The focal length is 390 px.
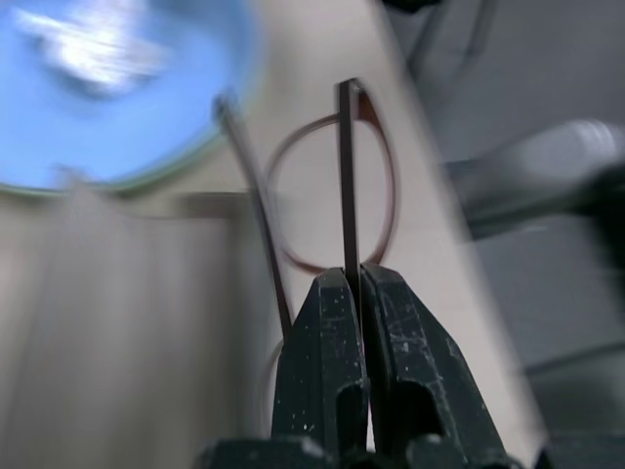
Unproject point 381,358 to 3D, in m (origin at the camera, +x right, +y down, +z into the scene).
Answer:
(0.012, 0.021, 0.068)

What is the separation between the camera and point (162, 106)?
0.711 ft

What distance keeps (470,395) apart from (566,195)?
40.4cm

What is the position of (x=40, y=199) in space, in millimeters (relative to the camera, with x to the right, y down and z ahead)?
(-144, -21, 201)

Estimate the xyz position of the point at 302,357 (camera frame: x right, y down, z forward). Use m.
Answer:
(-0.002, 0.021, 0.067)

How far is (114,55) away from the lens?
0.233 m

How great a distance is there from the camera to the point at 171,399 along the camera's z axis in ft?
0.547

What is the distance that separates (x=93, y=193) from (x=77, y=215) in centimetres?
1.4

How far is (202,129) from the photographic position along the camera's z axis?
0.716 feet

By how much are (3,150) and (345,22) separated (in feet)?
0.741

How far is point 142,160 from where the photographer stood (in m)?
0.206

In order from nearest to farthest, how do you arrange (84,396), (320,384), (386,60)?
(320,384), (84,396), (386,60)

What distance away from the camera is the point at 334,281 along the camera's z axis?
0.279 ft

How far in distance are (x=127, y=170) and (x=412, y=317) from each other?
183mm

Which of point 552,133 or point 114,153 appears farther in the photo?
point 552,133

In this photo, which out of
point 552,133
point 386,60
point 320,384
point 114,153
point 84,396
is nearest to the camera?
point 320,384

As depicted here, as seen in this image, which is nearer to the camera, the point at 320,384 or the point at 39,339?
the point at 320,384

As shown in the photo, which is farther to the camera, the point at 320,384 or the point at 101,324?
the point at 101,324

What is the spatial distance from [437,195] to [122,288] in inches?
6.88

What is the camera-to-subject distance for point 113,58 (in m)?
0.232

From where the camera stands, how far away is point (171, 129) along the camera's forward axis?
0.213m

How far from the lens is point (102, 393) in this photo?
16.8 cm

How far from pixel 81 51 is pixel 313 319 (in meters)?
0.249
